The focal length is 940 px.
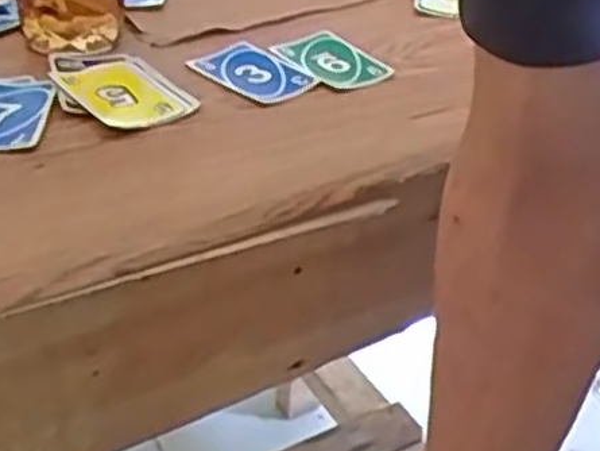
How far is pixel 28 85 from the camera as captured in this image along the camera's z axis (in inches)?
24.79

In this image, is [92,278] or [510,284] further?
[92,278]

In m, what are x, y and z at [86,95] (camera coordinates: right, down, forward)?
(-0.137, -0.084, 0.612)

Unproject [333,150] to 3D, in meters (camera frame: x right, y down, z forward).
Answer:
(0.021, -0.047, 0.578)

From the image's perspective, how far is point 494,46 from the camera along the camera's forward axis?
0.327 metres

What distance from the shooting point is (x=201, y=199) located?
52.4 centimetres

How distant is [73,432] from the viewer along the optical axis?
534 millimetres

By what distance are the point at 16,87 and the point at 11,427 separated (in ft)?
0.755

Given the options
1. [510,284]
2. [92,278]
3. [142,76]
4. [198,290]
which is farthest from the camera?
[142,76]

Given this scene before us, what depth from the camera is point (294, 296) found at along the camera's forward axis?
57.1 cm

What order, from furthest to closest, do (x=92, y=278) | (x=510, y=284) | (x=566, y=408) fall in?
1. (x=92, y=278)
2. (x=566, y=408)
3. (x=510, y=284)

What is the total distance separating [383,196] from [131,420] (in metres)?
0.195

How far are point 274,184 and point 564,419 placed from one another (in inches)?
8.36

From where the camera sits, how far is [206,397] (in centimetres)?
58.1

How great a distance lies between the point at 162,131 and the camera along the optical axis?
23.04 inches

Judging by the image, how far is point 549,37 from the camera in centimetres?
30.6

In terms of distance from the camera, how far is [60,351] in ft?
1.636

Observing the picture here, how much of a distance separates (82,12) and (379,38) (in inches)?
8.63

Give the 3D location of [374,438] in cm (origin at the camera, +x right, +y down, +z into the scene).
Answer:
(8.5, 24.1, 107.5)

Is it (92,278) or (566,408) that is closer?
(566,408)

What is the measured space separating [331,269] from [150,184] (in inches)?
4.85

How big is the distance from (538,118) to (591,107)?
0.021 meters
